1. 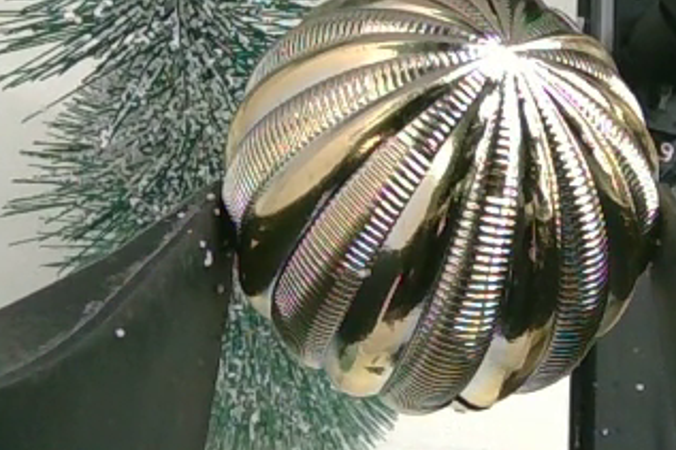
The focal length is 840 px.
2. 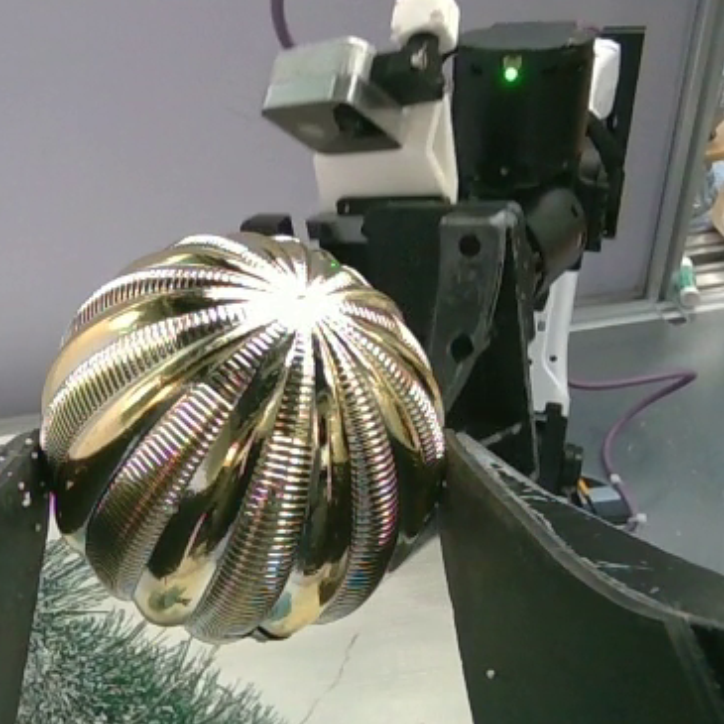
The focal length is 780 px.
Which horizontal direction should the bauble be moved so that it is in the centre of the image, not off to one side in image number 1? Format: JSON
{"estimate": "left"}

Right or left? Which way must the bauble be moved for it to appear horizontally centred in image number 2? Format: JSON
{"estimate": "right"}

